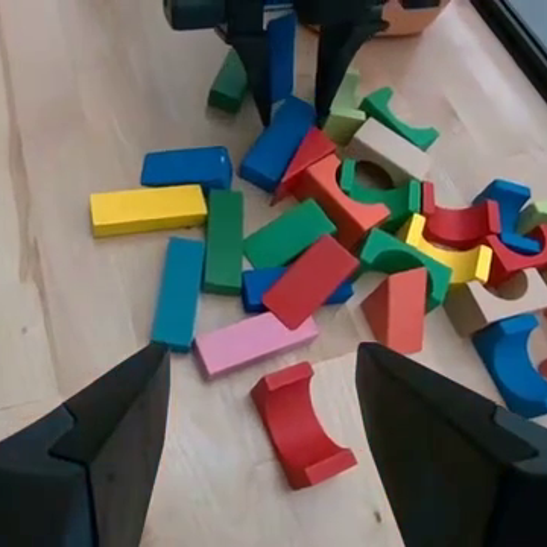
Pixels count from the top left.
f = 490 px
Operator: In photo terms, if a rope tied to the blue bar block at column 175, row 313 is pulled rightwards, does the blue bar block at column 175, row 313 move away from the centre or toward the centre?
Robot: toward the centre
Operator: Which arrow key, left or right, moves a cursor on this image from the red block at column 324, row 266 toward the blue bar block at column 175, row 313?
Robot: left
